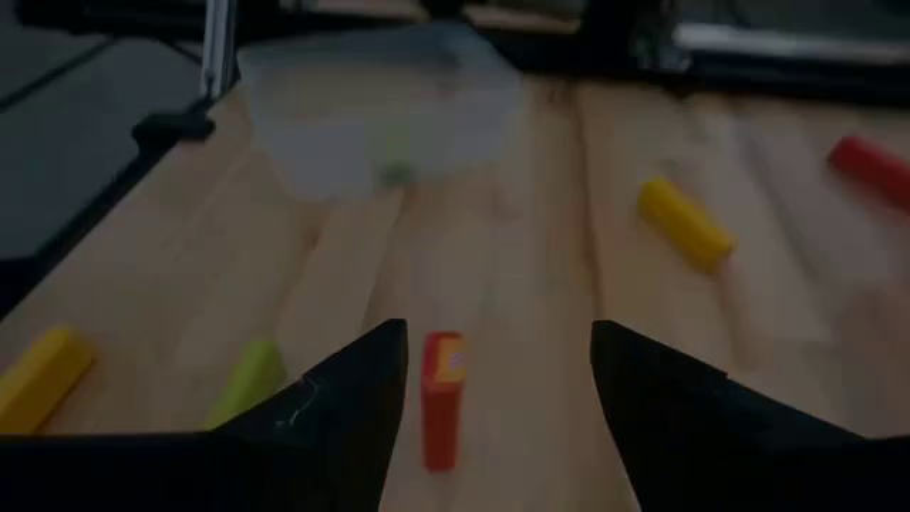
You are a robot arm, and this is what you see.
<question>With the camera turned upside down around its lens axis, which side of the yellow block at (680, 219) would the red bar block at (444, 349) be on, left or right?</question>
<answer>right</answer>
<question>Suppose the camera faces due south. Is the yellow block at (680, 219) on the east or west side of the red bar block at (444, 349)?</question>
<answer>west</answer>
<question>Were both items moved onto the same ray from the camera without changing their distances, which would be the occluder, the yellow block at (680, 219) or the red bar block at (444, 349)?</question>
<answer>the red bar block</answer>
